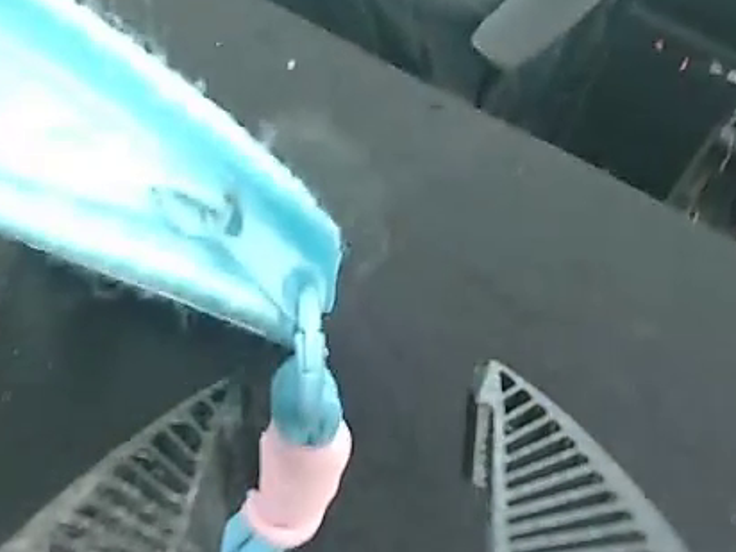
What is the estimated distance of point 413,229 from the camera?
345 mm

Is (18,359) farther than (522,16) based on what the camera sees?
No

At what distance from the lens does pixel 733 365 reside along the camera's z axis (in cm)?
33.5

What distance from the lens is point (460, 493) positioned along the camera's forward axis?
26.6cm

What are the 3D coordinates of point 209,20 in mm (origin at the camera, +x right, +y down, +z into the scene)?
(-82, -133, 415)

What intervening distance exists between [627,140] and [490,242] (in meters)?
0.932

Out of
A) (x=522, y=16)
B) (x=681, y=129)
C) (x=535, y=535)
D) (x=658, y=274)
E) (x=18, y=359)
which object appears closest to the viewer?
(x=535, y=535)

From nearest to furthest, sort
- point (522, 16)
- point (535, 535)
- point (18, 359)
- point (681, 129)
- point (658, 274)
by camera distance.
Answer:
point (535, 535), point (18, 359), point (658, 274), point (522, 16), point (681, 129)

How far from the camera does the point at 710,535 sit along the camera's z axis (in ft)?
0.915

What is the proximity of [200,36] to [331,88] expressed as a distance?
0.072 m

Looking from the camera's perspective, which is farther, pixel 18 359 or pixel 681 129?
pixel 681 129

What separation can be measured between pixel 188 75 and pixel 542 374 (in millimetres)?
213

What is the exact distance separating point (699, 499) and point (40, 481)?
0.712 feet

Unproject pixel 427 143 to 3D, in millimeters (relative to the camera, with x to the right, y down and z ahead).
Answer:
(29, -63, 389)

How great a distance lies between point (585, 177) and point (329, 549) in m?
0.235

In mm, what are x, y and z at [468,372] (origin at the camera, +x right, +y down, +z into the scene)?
(37, 35, 300)

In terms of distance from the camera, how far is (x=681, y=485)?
0.951ft

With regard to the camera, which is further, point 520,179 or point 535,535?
point 520,179

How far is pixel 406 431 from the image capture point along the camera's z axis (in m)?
0.276

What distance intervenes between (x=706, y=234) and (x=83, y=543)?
1.174 feet

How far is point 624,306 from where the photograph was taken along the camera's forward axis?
34.4 cm

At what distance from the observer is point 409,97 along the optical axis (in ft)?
1.348

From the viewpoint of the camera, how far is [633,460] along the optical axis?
0.957 feet
